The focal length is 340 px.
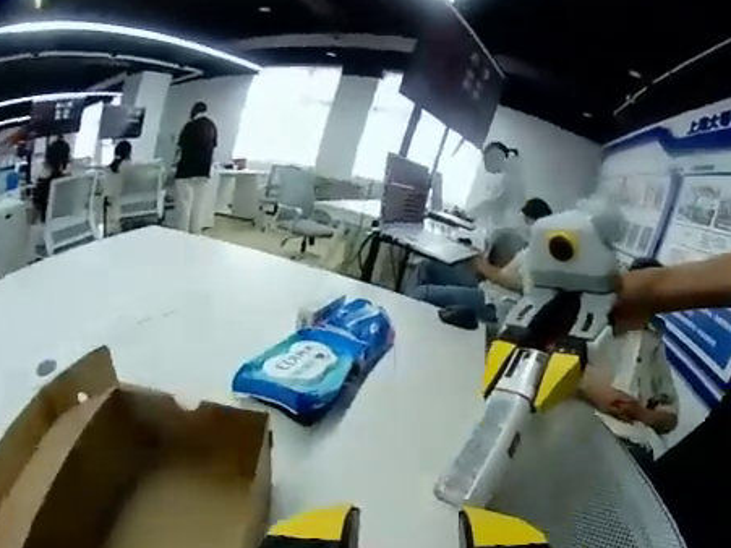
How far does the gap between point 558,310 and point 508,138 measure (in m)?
3.94

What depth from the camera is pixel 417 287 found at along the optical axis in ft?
5.59

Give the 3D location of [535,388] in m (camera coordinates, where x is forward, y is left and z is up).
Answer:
(0.190, -0.109, -0.070)

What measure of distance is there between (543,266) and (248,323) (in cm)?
46.5

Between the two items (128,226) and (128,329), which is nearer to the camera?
(128,329)

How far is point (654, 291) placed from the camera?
0.842 feet

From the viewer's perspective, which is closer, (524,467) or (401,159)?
(524,467)

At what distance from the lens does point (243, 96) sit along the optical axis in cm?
426.1

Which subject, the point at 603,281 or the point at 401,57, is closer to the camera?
the point at 603,281

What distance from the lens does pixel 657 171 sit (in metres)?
1.89

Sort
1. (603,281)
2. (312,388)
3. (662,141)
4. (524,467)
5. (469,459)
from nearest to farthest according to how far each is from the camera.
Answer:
(469,459)
(603,281)
(524,467)
(312,388)
(662,141)

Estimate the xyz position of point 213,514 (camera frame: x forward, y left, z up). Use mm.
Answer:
(220, 142, -195)

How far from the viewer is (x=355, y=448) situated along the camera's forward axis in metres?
0.34

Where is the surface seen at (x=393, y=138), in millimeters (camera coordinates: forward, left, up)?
(4208, -305, 1780)

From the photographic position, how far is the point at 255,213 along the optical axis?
4.03 metres

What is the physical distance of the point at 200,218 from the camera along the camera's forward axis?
10.339 ft

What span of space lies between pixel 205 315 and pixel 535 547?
0.59 metres

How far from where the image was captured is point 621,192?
8.102ft

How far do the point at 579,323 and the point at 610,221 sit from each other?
9.5 cm

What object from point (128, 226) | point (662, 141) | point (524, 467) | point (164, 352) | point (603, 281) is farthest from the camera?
point (128, 226)

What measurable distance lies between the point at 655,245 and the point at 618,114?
1973 mm

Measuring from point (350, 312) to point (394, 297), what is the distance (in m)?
0.29

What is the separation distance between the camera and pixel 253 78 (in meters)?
4.21
